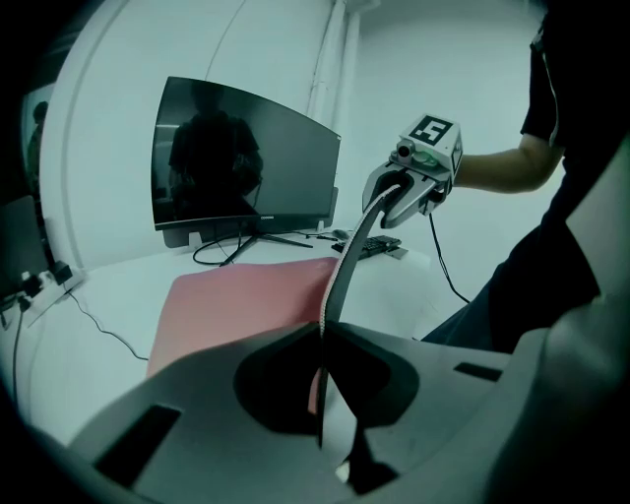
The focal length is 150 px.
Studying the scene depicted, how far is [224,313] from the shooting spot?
21.7 centimetres

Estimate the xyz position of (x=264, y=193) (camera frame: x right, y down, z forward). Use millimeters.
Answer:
(-162, -173, 422)

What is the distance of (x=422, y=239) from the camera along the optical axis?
80.5 cm

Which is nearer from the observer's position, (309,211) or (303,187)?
(303,187)

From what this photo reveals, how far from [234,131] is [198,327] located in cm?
43.9

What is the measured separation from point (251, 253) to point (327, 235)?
16.32 inches

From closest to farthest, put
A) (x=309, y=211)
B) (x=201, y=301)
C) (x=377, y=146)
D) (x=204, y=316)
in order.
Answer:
(x=204, y=316) → (x=201, y=301) → (x=309, y=211) → (x=377, y=146)

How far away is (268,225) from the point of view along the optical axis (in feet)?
1.936

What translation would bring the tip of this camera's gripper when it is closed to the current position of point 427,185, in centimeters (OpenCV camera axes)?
(14.4, -14.3, 5.8)

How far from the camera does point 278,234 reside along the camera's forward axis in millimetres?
633

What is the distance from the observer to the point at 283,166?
0.433m

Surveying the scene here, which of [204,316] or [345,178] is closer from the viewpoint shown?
[204,316]

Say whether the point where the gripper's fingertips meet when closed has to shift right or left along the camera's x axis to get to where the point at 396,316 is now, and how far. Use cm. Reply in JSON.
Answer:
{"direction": "right", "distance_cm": 16.1}

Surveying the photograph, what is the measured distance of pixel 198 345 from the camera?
0.154 meters

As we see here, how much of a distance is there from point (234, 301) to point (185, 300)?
0.319 ft

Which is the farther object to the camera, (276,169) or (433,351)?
(276,169)

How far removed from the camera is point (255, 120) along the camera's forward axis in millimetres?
311

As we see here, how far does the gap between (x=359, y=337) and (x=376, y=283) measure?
0.355 meters

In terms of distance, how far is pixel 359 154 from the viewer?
93.5cm

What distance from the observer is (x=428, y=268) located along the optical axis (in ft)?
1.827

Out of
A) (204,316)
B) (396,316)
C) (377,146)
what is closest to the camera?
(204,316)

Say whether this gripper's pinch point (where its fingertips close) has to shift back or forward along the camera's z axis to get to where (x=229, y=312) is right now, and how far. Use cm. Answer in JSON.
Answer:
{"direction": "forward", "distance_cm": 11.1}

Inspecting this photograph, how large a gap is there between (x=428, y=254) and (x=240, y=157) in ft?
3.409

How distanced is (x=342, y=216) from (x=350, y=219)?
0.076 metres

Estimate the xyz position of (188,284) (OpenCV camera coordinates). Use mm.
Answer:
(-272, 74, 251)

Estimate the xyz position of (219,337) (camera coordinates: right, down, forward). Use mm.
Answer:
(-143, 127, 175)

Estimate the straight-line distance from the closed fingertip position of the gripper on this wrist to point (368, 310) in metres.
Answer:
0.220
